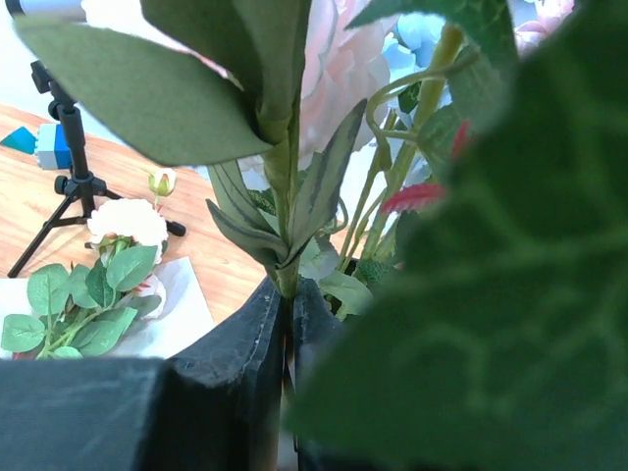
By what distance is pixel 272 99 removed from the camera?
0.256ft

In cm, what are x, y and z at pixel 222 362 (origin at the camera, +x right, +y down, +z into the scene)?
(-1.6, 2.2, 7.4)

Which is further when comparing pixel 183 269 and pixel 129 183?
pixel 129 183

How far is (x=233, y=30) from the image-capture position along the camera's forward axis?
0.233 ft

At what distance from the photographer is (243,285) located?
1.649ft

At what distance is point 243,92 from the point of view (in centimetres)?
7.8

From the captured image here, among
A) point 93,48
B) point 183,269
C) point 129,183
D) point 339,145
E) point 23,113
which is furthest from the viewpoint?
point 23,113

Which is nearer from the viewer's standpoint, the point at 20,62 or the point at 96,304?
the point at 96,304

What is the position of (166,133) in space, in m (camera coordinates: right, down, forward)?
(-0.022, -0.015, 0.061)

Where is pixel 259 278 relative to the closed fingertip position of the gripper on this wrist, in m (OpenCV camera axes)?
(-0.059, 0.035, 0.368)

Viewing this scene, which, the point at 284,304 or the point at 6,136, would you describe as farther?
the point at 6,136

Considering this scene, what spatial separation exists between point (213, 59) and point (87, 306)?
350mm

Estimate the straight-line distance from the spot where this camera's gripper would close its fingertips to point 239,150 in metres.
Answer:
0.083

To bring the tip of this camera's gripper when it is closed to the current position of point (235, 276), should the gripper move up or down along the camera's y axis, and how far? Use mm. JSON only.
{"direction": "down", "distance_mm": 32}

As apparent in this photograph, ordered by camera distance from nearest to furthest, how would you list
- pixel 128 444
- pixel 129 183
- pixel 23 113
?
pixel 128 444 → pixel 129 183 → pixel 23 113

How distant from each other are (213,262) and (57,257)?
0.173m

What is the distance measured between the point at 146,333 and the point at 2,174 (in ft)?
1.030

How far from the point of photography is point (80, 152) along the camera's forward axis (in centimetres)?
43.8

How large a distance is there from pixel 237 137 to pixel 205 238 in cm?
48.4

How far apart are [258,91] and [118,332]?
14.05 inches

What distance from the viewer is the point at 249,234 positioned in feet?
0.341

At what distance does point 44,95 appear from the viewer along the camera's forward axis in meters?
0.616

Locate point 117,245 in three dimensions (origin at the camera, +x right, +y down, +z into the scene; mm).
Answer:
(-188, 10, 397)

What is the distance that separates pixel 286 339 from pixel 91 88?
2.78 inches

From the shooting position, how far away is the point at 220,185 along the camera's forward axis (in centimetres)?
10.2

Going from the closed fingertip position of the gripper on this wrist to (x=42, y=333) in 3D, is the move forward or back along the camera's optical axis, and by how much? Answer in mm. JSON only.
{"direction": "forward", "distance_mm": 198}

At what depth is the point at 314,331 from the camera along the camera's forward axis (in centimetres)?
9.2
